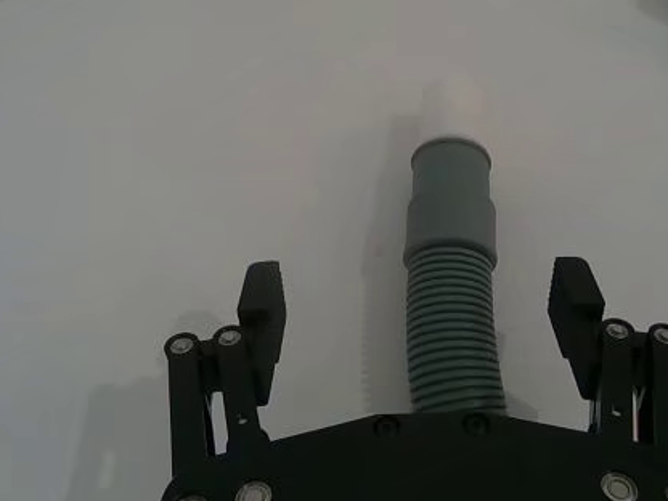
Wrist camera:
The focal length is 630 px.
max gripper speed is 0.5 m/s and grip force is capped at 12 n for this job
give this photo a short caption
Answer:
ribbed hose between open black gripper jaws
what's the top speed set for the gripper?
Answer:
the gripper's top speed is set to 0.5 m/s.
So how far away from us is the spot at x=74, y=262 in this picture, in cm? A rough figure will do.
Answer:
22 cm
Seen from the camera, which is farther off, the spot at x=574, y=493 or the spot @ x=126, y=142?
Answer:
the spot @ x=126, y=142
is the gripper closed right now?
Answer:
no, its jaws are wide open.
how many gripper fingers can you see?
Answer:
two fingers
